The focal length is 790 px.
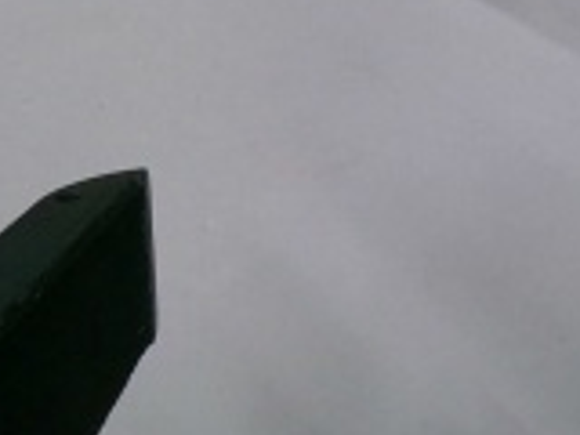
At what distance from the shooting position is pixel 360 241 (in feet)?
0.55

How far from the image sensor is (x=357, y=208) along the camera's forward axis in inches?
6.83

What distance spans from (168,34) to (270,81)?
40 mm

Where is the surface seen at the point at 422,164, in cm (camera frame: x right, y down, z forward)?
(3.1, -1.2, 17.8)

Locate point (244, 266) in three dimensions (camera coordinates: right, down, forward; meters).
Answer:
(-0.009, 0.010, 0.170)

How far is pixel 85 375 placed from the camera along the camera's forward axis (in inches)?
3.26

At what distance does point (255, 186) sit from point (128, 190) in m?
0.09

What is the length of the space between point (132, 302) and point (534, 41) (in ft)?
0.47

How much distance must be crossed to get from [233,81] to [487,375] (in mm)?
106

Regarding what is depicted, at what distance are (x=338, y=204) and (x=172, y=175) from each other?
4.2 centimetres

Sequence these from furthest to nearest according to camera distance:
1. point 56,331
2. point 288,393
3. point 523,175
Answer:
1. point 523,175
2. point 288,393
3. point 56,331

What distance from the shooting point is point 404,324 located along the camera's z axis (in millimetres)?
153

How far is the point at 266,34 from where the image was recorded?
0.22m

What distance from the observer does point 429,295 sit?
156 millimetres

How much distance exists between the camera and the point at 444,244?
16.3cm

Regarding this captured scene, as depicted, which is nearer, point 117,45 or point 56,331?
point 56,331

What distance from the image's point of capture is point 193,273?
0.17 m

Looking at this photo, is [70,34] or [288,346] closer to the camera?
[288,346]

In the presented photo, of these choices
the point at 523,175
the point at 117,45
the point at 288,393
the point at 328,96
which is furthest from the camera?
the point at 117,45

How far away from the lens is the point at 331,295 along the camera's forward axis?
0.16m

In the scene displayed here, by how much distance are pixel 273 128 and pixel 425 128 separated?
0.04 metres

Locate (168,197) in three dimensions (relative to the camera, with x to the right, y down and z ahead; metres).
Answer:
(-0.027, -0.005, 0.187)
